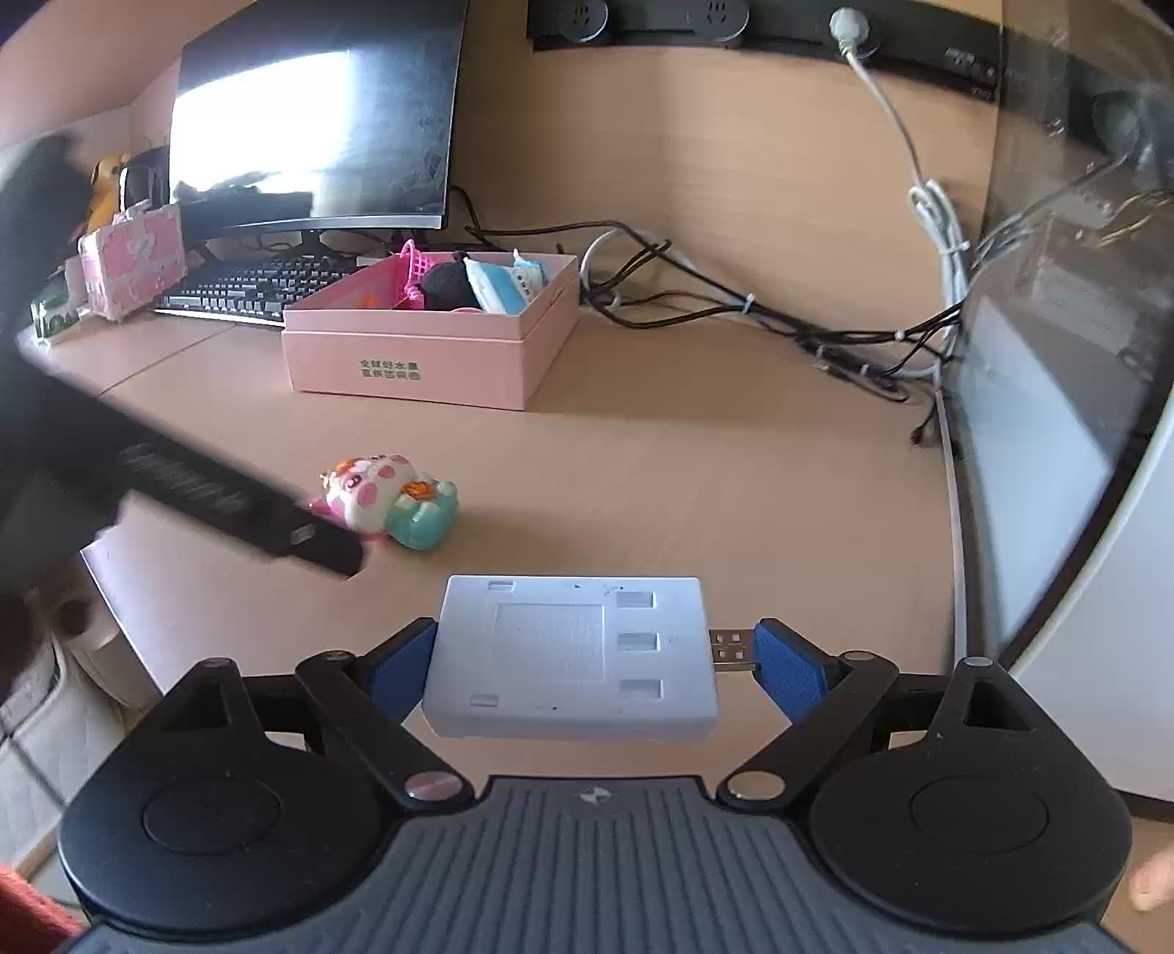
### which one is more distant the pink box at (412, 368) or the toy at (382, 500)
The pink box

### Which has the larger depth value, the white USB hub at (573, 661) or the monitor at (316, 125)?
The monitor

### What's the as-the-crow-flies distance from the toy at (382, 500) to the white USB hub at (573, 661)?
Around 152 mm

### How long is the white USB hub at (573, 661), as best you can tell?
Around 67 mm

